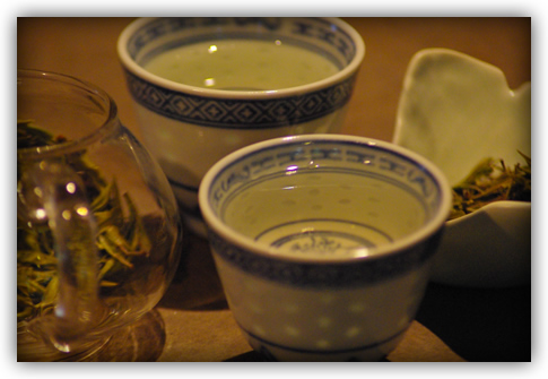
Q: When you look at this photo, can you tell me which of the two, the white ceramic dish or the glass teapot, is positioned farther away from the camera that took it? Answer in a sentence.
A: Comparing how far the white ceramic dish and the glass teapot are from the camera, the farther is the white ceramic dish.
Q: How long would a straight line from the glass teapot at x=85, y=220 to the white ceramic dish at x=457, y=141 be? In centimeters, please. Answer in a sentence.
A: From the glass teapot at x=85, y=220 to the white ceramic dish at x=457, y=141 it is 16.1 cm.
